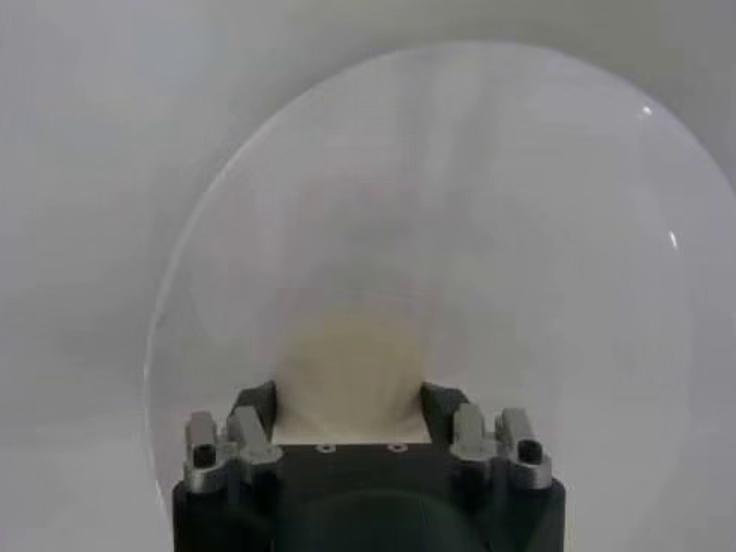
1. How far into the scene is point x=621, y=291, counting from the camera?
10.4 inches
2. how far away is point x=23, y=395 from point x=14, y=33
6.3 inches
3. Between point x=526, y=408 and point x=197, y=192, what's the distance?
7.7 inches
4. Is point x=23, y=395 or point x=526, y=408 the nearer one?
point x=23, y=395
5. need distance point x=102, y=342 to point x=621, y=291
10.1 inches
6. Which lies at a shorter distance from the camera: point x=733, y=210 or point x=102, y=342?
point x=102, y=342
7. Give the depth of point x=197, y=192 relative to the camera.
8.8 inches
